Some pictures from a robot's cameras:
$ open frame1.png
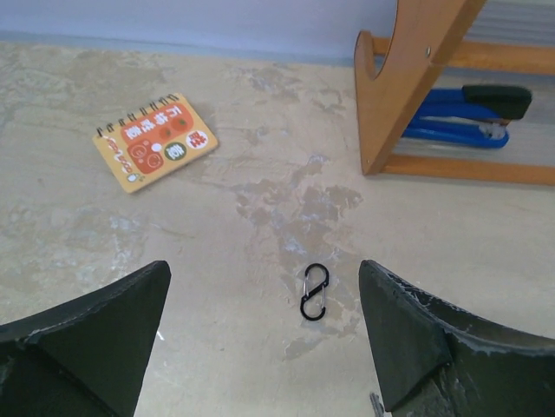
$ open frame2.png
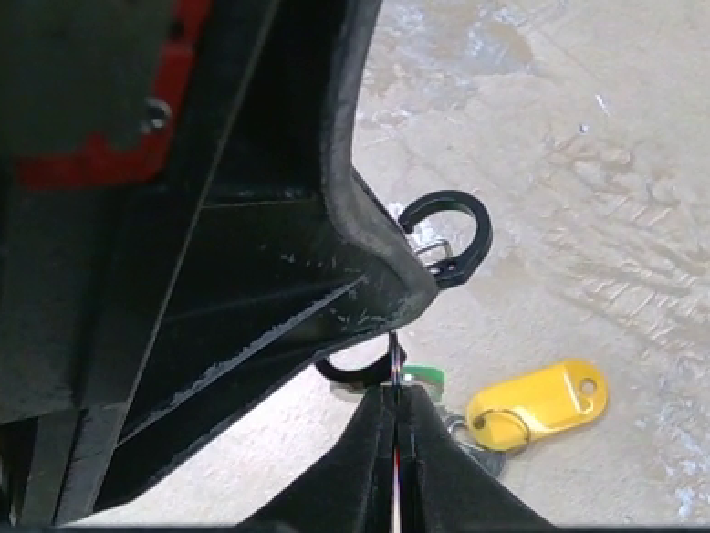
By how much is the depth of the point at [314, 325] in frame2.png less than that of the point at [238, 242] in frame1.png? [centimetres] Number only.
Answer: 19.2
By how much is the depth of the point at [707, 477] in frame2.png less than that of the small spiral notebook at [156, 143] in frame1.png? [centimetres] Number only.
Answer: 12.2
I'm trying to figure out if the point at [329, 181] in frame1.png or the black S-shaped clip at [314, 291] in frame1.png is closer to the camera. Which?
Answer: black S-shaped clip at [314, 291] in frame1.png
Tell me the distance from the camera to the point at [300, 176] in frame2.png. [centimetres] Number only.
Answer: 7.1
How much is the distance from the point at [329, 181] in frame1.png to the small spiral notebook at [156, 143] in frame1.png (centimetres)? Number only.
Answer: 18.3
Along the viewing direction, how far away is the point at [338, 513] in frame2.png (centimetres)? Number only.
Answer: 8.0
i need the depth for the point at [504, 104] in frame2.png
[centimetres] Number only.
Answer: 27.4
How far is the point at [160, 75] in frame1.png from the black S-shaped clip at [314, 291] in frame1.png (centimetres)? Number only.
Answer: 30.6
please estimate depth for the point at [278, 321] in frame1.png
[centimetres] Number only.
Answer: 29.1
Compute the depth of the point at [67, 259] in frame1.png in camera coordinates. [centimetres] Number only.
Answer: 30.1
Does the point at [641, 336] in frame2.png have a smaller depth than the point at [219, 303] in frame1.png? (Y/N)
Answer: Y.
